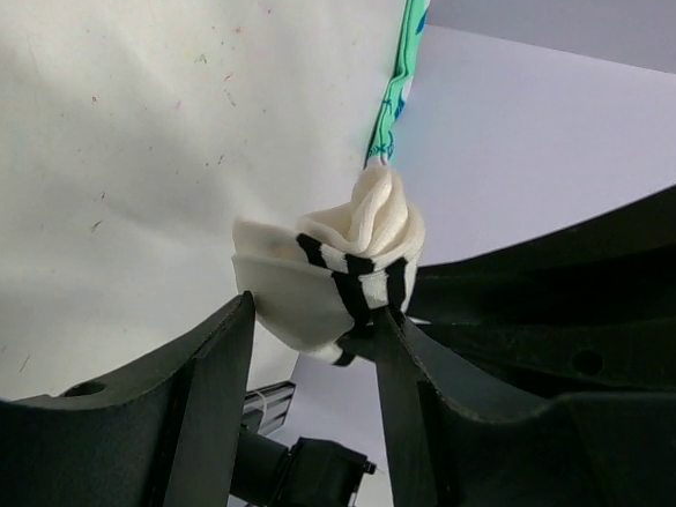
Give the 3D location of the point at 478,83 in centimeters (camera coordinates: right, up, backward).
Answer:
(25.7, 30.9, -82.3)

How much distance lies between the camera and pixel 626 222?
0.15m

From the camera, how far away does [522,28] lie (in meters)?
0.79

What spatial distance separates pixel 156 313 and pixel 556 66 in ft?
2.69

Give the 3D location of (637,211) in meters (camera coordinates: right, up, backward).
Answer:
(0.099, 0.014, -0.150)

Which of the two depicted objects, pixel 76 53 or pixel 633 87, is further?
pixel 633 87

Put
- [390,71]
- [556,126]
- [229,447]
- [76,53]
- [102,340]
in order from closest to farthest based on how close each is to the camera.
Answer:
1. [229,447]
2. [76,53]
3. [102,340]
4. [390,71]
5. [556,126]

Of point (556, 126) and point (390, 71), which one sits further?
point (556, 126)

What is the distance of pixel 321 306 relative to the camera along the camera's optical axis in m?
0.14

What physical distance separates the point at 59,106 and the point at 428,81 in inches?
30.39

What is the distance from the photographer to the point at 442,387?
0.249 ft

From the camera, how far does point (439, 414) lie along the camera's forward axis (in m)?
0.06

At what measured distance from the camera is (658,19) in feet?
2.24

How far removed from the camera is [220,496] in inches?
4.24

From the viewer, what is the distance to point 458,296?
168 millimetres

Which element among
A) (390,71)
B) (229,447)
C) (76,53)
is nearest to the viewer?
(229,447)

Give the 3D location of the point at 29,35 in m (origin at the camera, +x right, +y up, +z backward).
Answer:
(-0.104, 0.073, -0.148)

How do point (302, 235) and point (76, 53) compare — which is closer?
point (302, 235)

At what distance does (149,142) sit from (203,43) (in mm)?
64

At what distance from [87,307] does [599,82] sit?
877 millimetres

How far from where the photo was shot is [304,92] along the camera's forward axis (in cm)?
40.2

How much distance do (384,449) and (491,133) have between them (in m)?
0.57

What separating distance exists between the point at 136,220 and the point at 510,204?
2.206ft
